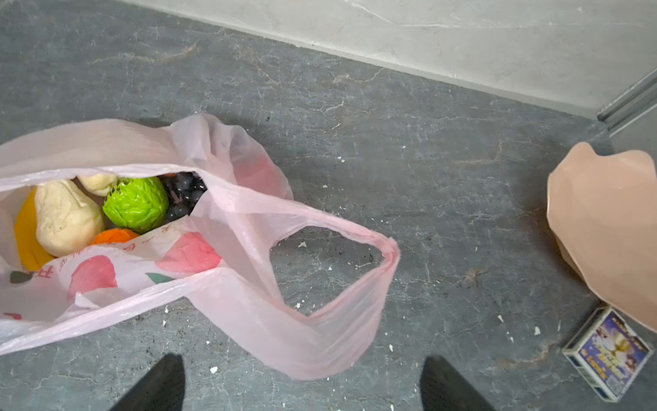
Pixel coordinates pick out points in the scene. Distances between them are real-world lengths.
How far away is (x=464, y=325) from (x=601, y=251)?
253 mm

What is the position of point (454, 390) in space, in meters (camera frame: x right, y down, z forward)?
(0.031, 0.043, 0.082)

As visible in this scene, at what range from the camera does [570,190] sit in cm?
49.8

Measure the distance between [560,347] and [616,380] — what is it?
0.055m

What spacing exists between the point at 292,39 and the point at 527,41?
16.00 inches

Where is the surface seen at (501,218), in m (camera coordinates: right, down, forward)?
(0.254, 0.017, 0.485)

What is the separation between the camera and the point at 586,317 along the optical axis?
17.56 inches

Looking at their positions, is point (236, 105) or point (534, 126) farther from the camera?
point (534, 126)

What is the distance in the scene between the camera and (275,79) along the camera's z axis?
521 millimetres

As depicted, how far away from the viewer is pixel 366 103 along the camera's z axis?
533 millimetres

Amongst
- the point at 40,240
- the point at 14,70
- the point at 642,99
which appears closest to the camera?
the point at 40,240

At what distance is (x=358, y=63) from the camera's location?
56.8cm

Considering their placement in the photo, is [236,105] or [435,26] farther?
[435,26]

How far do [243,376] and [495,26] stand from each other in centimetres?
61.2

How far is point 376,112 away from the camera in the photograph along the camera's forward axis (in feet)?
1.729

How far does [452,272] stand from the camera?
17.20 inches

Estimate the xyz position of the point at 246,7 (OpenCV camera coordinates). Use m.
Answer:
(-0.153, -0.343, 0.546)

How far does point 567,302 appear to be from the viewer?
1.476ft

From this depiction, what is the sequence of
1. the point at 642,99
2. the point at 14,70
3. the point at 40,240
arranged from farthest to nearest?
the point at 642,99 → the point at 14,70 → the point at 40,240

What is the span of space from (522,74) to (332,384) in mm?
594

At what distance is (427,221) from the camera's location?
1.514 ft

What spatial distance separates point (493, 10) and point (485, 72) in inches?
4.44

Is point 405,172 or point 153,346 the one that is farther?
point 405,172
